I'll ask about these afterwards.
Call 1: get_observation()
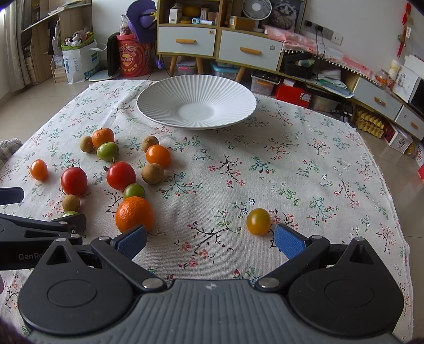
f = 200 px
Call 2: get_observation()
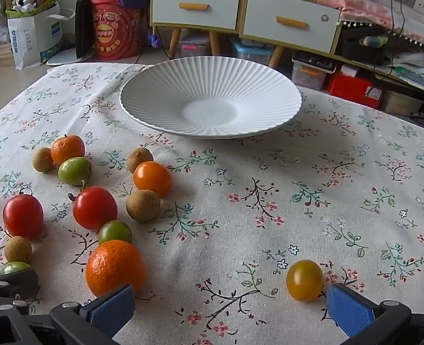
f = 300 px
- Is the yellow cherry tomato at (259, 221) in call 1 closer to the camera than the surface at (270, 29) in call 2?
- yes
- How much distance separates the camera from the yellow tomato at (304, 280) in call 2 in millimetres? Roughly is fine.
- approx. 193 mm
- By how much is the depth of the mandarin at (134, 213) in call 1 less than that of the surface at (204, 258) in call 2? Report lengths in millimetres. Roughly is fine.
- 47 mm
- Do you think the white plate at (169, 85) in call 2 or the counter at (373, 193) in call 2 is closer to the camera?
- the counter
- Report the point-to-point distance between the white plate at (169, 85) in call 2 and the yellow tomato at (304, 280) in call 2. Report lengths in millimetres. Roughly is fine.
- approx. 299 mm
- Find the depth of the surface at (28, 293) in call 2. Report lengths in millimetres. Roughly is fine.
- approx. 172 mm
